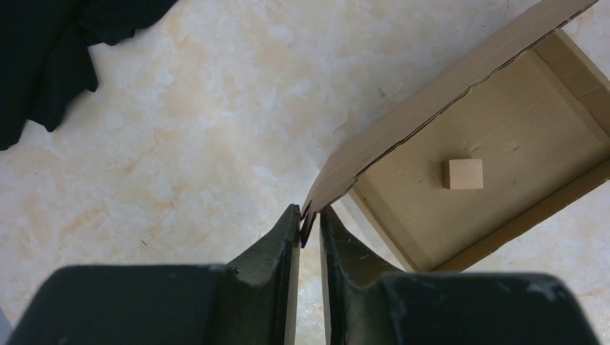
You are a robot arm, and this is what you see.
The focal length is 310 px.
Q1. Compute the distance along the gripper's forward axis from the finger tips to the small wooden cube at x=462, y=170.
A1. 8.3 centimetres

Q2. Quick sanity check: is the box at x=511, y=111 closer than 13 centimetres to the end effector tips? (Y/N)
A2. N

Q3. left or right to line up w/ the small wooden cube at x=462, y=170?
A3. right

